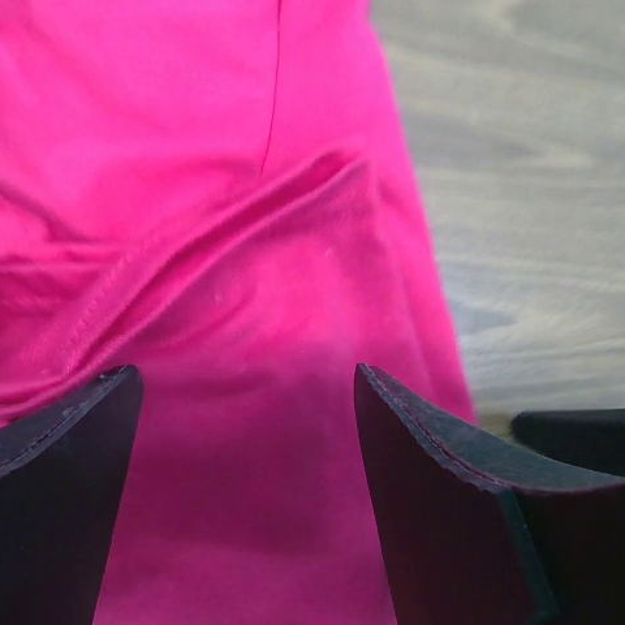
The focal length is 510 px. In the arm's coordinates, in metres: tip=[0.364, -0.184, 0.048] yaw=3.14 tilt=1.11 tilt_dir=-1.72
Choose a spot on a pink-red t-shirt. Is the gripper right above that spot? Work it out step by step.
Pink-red t-shirt: at (173, 156)
Where the gripper would land: (232, 380)
Offset right in the image: about -0.022 m
Offset up in the image: about 0.074 m
Image right, in the arm's axes = (cos(yaw), sin(yaw)) = (cos(3.14), sin(3.14)) = (-1.000, 0.002)
Image up, in the arm's axes = (-sin(yaw), cos(yaw)) = (-0.002, -1.000)
Move = offset right * image right + offset up * image up = -0.022 * (-1.000, 0.002) + 0.074 * (-0.002, -1.000) = (0.022, -0.074) m
Goal = tip + move = (0.364, -0.184) + (0.022, -0.074) = (0.386, -0.258) m
Distance to move = sqrt(0.022^2 + (-0.074)^2) = 0.077 m
Lined up (within 0.02 m)? 0.077 >= 0.02, so no
